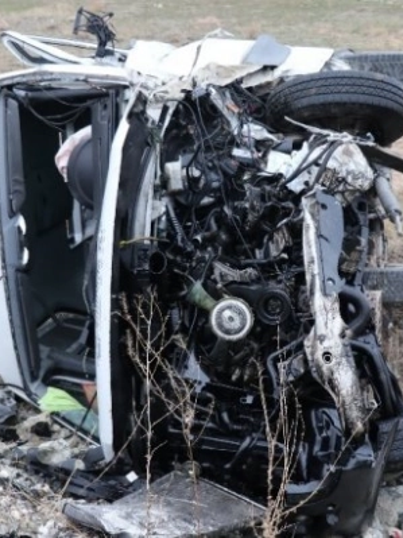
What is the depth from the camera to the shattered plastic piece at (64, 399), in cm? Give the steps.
Edge pixels: (39, 406), (83, 405)
True size parallel to the image plane: about 22.6 cm
Size in pixels = sqrt((83 - 39)^2 + (406 - 405)^2) = 44 px
Focal length: about 1130 px
Depth = focal length * true size / size in pixels = 1130 * 22.6 / 44 = 580.4 cm
